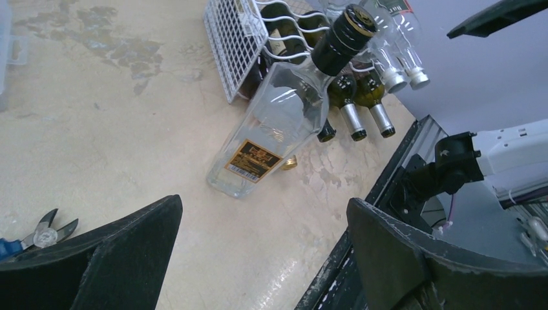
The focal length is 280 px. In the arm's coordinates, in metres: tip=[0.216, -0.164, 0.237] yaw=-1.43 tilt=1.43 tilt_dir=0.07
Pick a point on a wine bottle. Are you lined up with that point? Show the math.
Wine bottle: pixel (341, 90)
Where the gripper would land if it went straight down: (183, 274)
Error right in the image ≈ 0.226 m
Error up in the image ≈ 0.342 m
Image right, in the arm's axes = (cos(yaw), sin(yaw)) = (cos(-1.43), sin(-1.43)) = (0.140, -0.990)
Image up, in the arm's axes = (-sin(yaw), cos(yaw)) = (0.990, 0.140)
Move = error right × image right + error up × image up = 0.226 × (0.140, -0.990) + 0.342 × (0.990, 0.140) = (0.370, -0.176) m
Target = tip + move = (0.216, -0.164) + (0.370, -0.176) = (0.586, -0.340) m
Length of the move = √(0.370² + (-0.176)²) = 0.410 m
Lined up (within 0.02 m)? 0.410 ≥ 0.02, so no
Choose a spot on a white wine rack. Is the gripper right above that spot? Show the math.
White wine rack: pixel (238, 37)
Where the gripper would land if it went straight down: (183, 274)
Error right in the image ≈ 0.004 m
Error up in the image ≈ 0.314 m
Image right, in the arm's axes = (cos(yaw), sin(yaw)) = (cos(-1.43), sin(-1.43)) = (0.140, -0.990)
Image up, in the arm's axes = (-sin(yaw), cos(yaw)) = (0.990, 0.140)
Move = error right × image right + error up × image up = 0.004 × (0.140, -0.990) + 0.314 × (0.990, 0.140) = (0.311, 0.040) m
Target = tip + move = (0.216, -0.164) + (0.311, 0.040) = (0.527, -0.124) m
Length of the move = √(0.311² + 0.040²) = 0.314 m
Lined up (within 0.02 m)? 0.314 ≥ 0.02, so no
